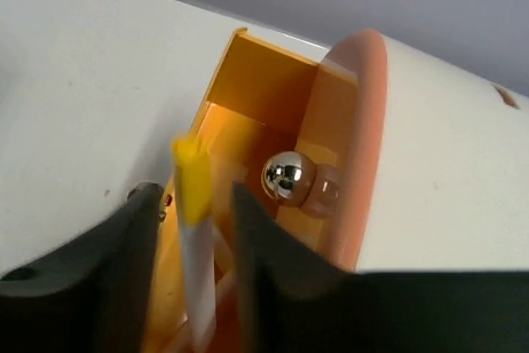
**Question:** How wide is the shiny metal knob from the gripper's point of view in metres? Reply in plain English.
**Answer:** Maybe 0.021 m.

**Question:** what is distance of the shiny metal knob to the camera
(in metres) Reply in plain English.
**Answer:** The shiny metal knob sits about 0.180 m away.

